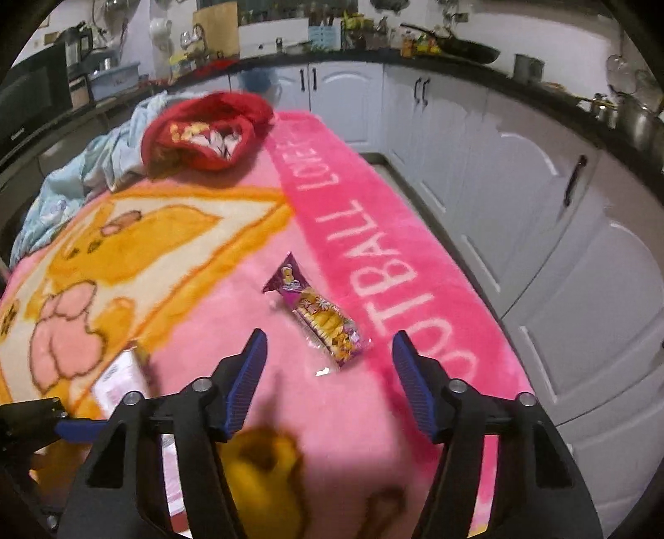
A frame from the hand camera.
the purple snack packet located at (320, 315) distance from viewpoint: 0.161 meters
point (494, 284) depth estimate: 0.685 meters
point (203, 297) camera distance: 0.184 meters
3D dist the purple snack packet located at (320, 315) to point (305, 87): 1.365 meters
point (302, 196) behind point (342, 289) (depth): 0.084 meters
point (470, 157) distance from lens: 0.680 meters
